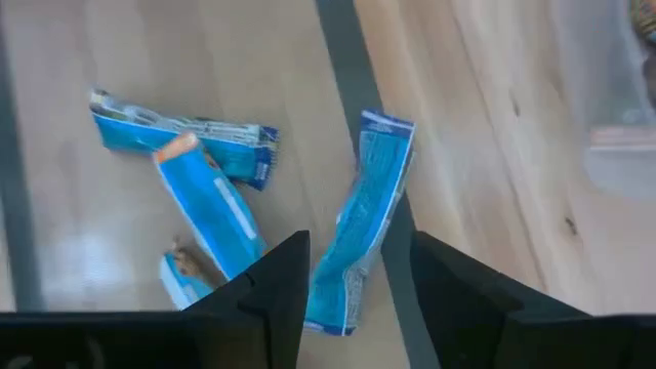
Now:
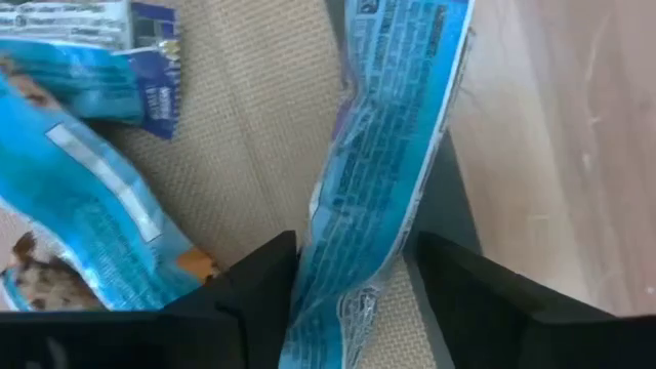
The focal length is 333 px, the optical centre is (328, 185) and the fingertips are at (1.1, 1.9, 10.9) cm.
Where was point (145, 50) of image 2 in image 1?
[263, 146]
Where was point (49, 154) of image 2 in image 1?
[211, 190]
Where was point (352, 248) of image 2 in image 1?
[354, 241]
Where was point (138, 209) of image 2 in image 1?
[245, 223]
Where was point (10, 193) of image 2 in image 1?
[188, 208]
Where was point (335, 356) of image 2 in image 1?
[342, 302]
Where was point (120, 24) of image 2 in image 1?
[254, 134]
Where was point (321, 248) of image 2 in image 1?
[339, 239]
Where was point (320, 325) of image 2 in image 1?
[336, 283]
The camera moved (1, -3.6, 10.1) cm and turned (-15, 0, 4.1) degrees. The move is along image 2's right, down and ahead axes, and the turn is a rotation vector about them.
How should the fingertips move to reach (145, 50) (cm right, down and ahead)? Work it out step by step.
Same point in image 1: (263, 146)
Lens distortion: small
Corrected for the turn = (263, 146) rotated by (15, 0, -4.1) degrees = (253, 58)
Shift in x = 253 - 145 = 108 px
Pixels from centre = 253 - 328 = -75 px
Depth = (focal length · move right - pixels from centre · move ahead) / shift = (333 · 1 - (-75) · 10.1) / 108 = (333 - (-757.5)) / 108 = 1090.5 / 108 = 10.1 cm
Right of the camera = (x - centre x) · depth / focal length = (145 - 328) · 10.1 / 333 = -5.6 cm
Down from the camera = (y - centre y) · depth / focal length = (50 - 185) · 10.1 / 333 = -4.1 cm
Offset = (right, down, depth) - fingertips = (-5.6, -4.1, 10.1) - (1.1, 1.9, 10.9) = (-6.7, -6.0, -0.8) cm
If I closed now, would that point be between the fingertips? no
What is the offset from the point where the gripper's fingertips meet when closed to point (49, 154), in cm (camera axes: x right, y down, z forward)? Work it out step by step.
Same point in image 1: (211, 190)
Lens distortion: small
Corrected for the turn = (211, 190) rotated by (15, 0, -4.1) degrees = (205, 110)
Shift in x = 205 - 49 = 156 px
Pixels from centre = 205 - 328 = -123 px
Depth = (focal length · move right - pixels from centre · move ahead) / shift = (333 · 1 - (-123) · 10.1) / 156 = (333 - (-1242.3)) / 156 = 1575.3 / 156 = 10.1 cm
Right of the camera ≈ -8.6 cm
Down from the camera ≈ -1.0 cm
Offset = (right, down, depth) - fingertips = (-8.6, -1.0, 10.1) - (1.1, 1.9, 10.9) = (-9.7, -2.9, -0.8) cm
If I closed now, would that point be between the fingertips? no
